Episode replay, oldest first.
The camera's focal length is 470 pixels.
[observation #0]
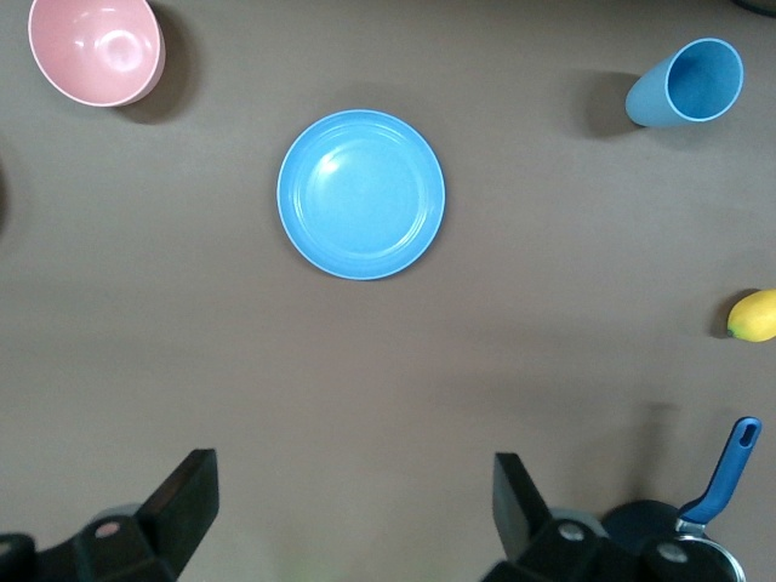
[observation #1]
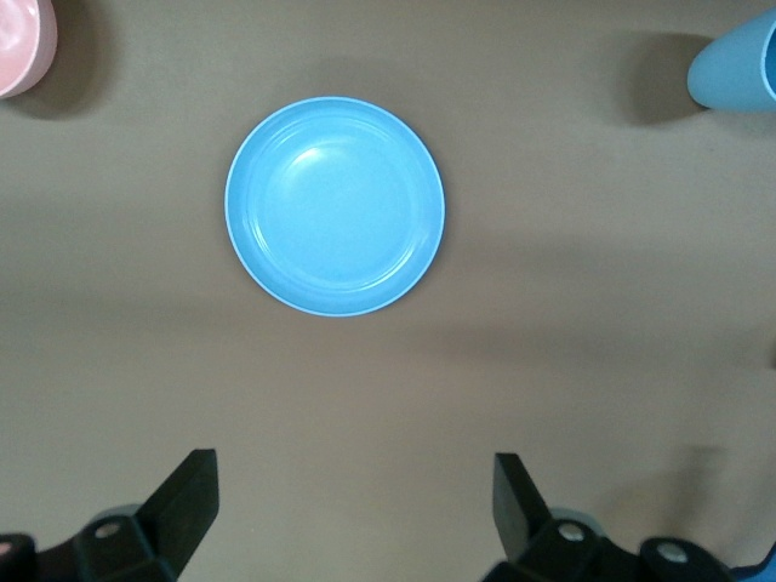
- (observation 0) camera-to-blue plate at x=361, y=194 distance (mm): 573
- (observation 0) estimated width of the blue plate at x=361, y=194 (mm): 201
